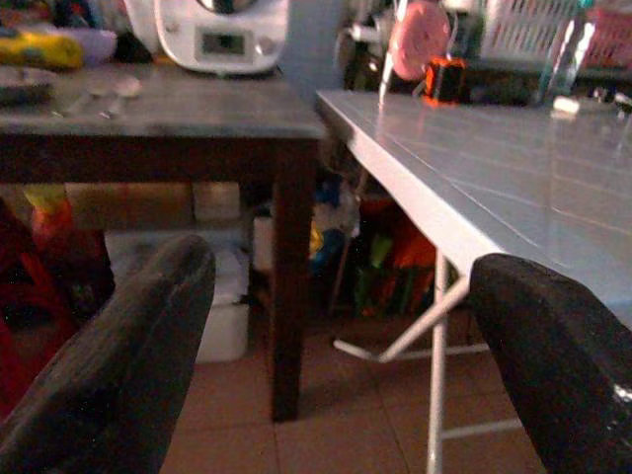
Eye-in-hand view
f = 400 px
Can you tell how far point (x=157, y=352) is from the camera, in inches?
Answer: 2.6 in from the camera.
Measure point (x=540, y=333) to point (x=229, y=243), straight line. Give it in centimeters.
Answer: ~107.3 cm
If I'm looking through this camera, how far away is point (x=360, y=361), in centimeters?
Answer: I'd say 113.3 cm.
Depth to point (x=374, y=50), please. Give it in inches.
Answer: 37.3 in from the camera.
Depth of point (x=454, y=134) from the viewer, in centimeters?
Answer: I'd estimate 59.7 cm.
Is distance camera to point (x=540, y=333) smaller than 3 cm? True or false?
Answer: False
